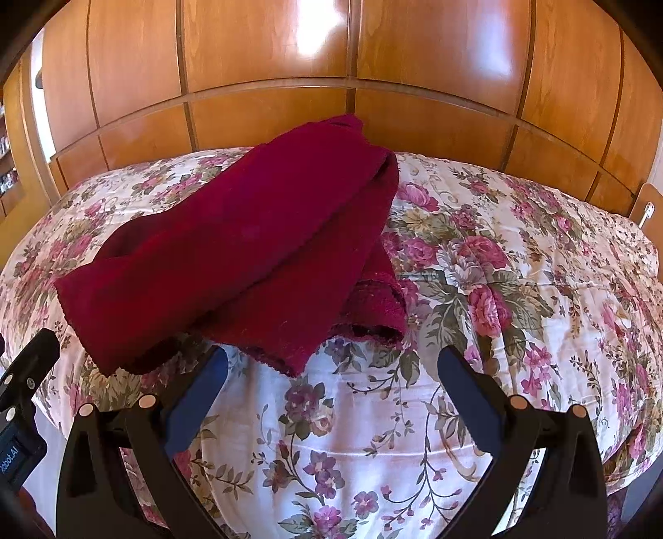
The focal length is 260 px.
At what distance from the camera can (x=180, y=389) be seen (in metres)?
0.068

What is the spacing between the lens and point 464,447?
0.417 ft

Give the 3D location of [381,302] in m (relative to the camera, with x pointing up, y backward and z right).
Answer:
(-0.015, -0.157, 0.031)

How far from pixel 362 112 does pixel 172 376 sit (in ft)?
1.820

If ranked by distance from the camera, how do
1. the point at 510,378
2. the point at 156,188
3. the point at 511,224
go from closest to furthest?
1. the point at 510,378
2. the point at 511,224
3. the point at 156,188

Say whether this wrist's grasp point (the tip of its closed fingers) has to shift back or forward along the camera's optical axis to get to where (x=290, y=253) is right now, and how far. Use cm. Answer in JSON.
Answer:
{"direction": "forward", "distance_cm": 5.6}

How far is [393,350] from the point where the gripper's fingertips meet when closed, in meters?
0.068

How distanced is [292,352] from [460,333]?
140mm

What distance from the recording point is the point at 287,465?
123 mm

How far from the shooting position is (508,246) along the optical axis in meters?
0.266

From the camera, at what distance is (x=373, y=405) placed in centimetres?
15.2

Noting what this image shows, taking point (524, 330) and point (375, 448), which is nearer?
point (375, 448)

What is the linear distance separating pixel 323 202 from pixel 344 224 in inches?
1.37

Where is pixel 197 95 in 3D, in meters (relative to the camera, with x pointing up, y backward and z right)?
(0.432, -0.421, -0.320)

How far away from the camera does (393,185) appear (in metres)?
0.301

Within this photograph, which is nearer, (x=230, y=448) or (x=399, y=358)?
(x=230, y=448)

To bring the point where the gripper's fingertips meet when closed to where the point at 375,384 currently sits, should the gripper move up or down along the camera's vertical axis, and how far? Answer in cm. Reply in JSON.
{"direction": "down", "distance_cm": 3.7}

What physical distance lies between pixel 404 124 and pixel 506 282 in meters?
0.416

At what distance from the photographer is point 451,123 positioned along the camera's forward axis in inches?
17.37

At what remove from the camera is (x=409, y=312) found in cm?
19.9

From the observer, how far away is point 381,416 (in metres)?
0.147

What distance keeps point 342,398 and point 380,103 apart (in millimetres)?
537

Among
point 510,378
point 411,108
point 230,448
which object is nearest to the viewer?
point 230,448

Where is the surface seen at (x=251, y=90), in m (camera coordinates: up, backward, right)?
(0.412, -0.425, -0.179)

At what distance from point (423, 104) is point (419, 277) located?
1.425ft

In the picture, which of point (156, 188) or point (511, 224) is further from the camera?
point (156, 188)

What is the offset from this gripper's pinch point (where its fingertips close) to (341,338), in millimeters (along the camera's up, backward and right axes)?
(-9, -55, 5)
